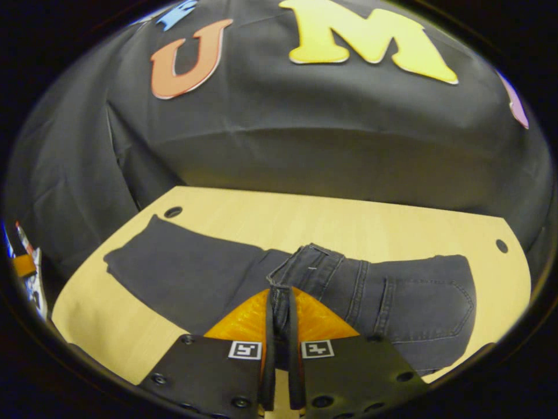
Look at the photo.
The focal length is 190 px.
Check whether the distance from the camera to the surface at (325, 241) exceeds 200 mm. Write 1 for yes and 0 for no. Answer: 1
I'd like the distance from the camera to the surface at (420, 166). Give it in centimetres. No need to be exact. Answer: 30 cm
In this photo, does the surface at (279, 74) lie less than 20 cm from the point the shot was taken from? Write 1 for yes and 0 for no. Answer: 0
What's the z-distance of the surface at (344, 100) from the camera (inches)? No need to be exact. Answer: 11 in
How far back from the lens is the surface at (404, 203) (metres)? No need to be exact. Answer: 0.37 m
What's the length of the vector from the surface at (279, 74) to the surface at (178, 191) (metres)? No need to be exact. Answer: 0.51 m
